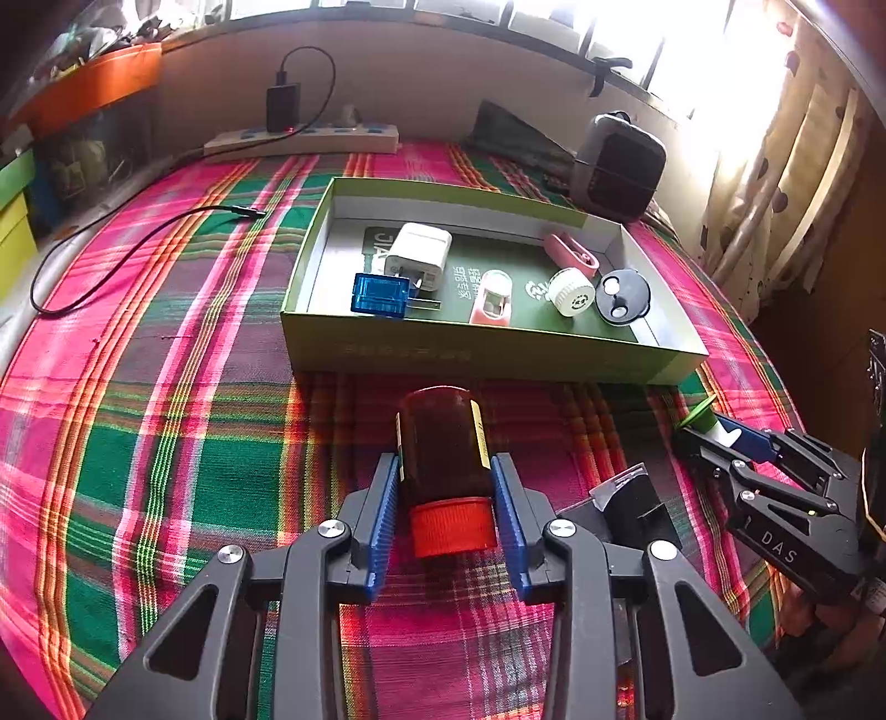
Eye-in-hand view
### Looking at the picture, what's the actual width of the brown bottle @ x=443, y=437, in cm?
The brown bottle @ x=443, y=437 measures 2.8 centimeters across.

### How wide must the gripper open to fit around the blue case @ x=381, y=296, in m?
Edge to edge, the blue case @ x=381, y=296 spans 0.016 meters.

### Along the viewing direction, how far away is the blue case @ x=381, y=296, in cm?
From the viewpoint of this photo, the blue case @ x=381, y=296 is 12.7 centimeters away.

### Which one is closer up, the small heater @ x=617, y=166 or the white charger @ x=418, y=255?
In the comparison between the small heater @ x=617, y=166 and the white charger @ x=418, y=255, the closer to the camera is the white charger.

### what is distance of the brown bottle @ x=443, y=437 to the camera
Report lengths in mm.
In this image, the depth of the brown bottle @ x=443, y=437 is roughly 110 millimeters.

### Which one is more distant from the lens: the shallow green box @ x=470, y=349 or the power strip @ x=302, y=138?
Of the shallow green box @ x=470, y=349 and the power strip @ x=302, y=138, the more distant from the viewpoint is the power strip.

